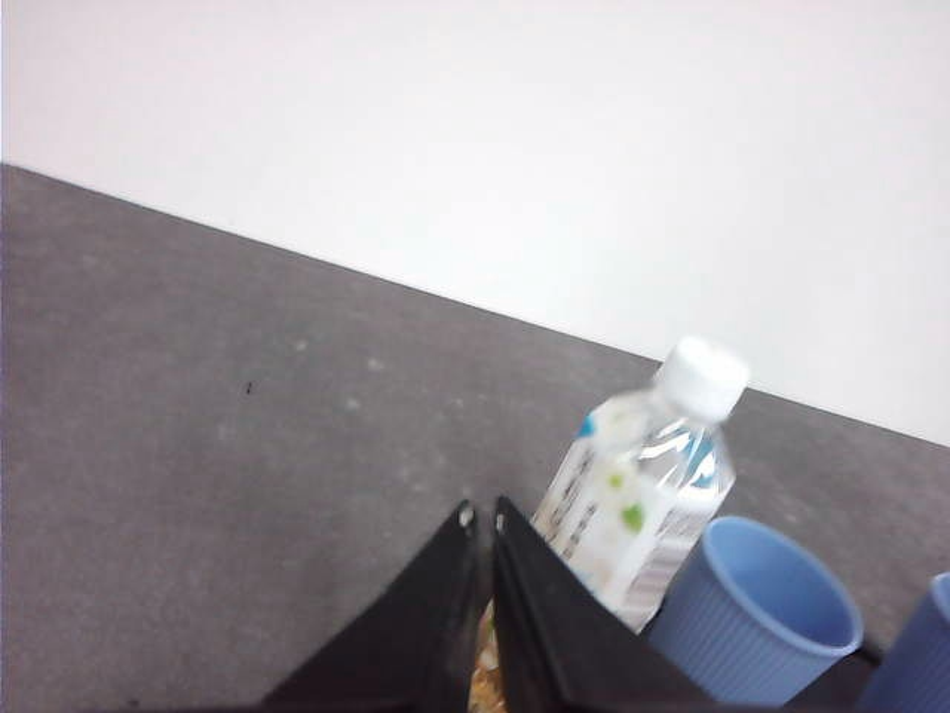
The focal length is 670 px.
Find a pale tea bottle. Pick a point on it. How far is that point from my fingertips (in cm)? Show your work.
Where the fingertips would meet: pixel (491, 519), depth ≈ 12.3 cm
Pale tea bottle: pixel (641, 476), depth ≈ 25.4 cm
Forward = object depth - fingertip depth = 25.4 - 12.3 = 13.1 cm
Right of the fingertips ≈ 5.8 cm
Down from the fingertips ≈ 1.5 cm
Distance = √(forward² + right² + down²) = √(13.1² + 5.8² + 1.5²) = 14.4 cm
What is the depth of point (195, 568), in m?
0.352
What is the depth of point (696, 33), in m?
0.687
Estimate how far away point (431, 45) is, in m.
0.657
